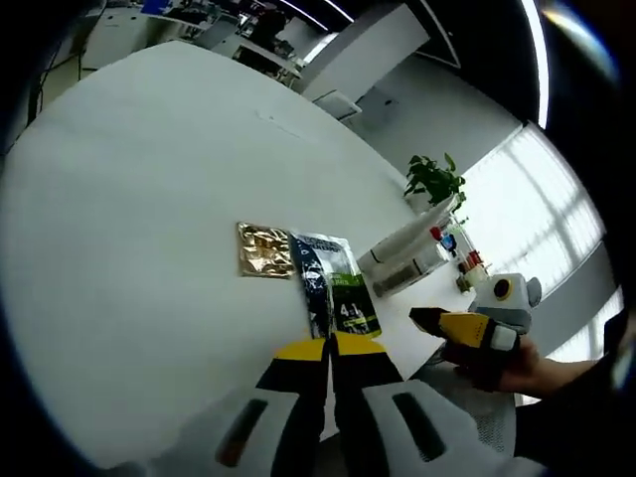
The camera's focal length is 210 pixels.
The camera depth at the surface at (222, 257) is 18.2 cm.
The camera depth at the surface at (293, 287) is 22.2 cm.
The camera depth at the surface at (155, 182) is 16.4 cm.
The camera depth at the surface at (234, 79) is 47.5 cm.
The camera depth at the surface at (228, 175) is 24.8 cm.
The camera depth at the surface at (364, 98) is 319.5 cm.
